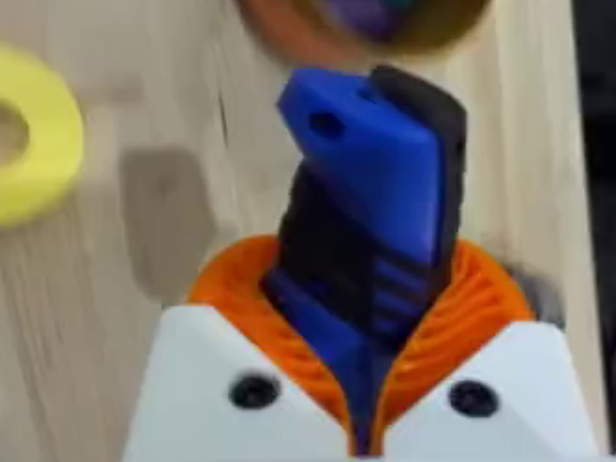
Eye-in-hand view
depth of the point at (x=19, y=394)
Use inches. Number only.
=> 14.9
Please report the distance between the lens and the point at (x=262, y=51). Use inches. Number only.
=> 16.4
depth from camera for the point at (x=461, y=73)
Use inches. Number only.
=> 19.7
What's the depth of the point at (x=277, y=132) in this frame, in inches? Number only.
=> 17.0
